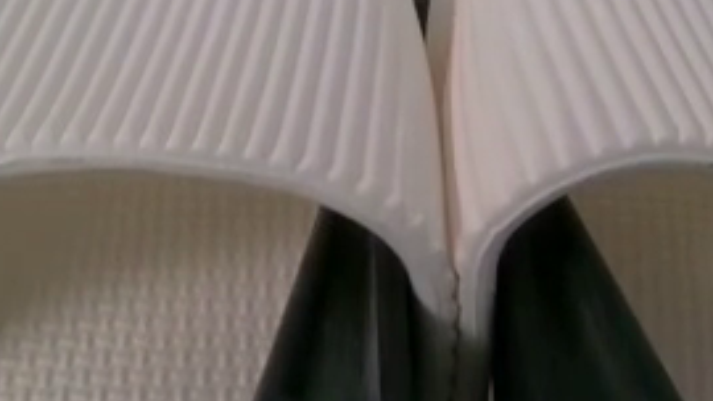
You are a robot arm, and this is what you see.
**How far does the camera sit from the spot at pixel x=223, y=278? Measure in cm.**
Approx. 14.9cm

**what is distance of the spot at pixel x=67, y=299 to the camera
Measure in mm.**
Approx. 148mm

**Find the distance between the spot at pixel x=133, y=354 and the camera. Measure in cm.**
Approx. 14.3cm

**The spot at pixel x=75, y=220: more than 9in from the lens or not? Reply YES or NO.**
NO

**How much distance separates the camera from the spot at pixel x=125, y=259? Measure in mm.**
Approx. 152mm

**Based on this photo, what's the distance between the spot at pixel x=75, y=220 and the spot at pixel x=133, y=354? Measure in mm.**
Approx. 28mm

